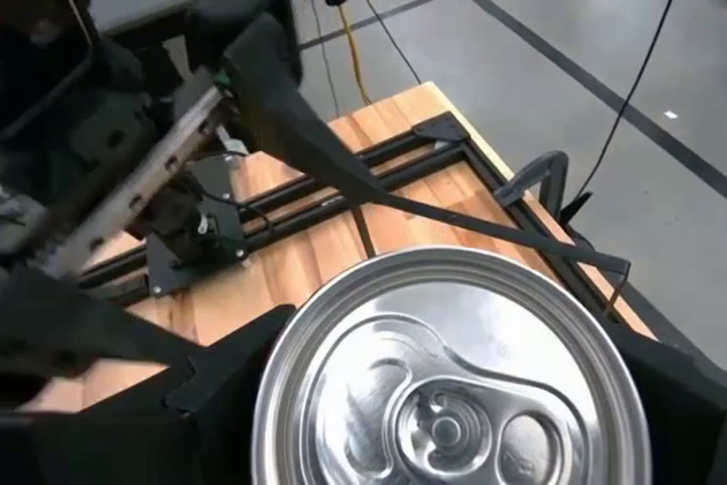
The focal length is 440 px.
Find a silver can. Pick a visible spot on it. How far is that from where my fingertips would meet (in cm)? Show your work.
Where the fingertips would meet: at (431, 319), depth ≈ 10.9 cm
Silver can: at (447, 379), depth ≈ 7.3 cm
Forward = object depth - fingertip depth = 7.3 - 10.9 = -3.6 cm
Right of the fingertips ≈ -0.1 cm
Down from the fingertips ≈ 0.4 cm
Distance = √(forward² + right² + down²) = √((-3.6)² + (-0.1)² + 0.4²) = 3.6 cm
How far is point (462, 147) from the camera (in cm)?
56.9
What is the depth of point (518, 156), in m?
1.69
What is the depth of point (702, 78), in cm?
176.8
